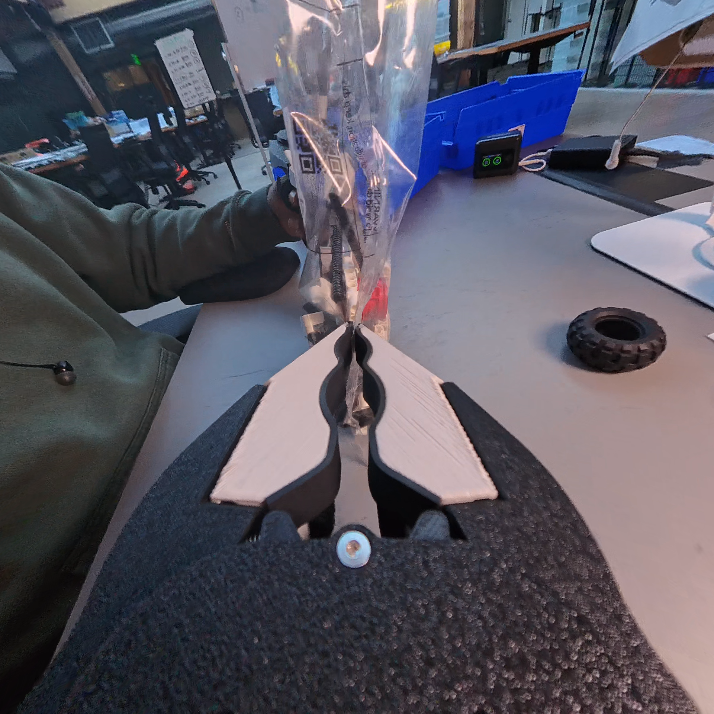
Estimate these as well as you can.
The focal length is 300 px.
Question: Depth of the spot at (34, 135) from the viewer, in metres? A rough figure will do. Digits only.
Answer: 4.36

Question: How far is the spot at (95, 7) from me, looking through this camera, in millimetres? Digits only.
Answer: 4750

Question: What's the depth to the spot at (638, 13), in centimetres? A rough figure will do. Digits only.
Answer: 27

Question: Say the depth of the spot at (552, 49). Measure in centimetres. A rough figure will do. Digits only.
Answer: 453

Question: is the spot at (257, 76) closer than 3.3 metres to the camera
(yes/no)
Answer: yes

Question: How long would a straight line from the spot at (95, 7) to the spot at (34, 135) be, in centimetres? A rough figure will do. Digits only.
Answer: 240

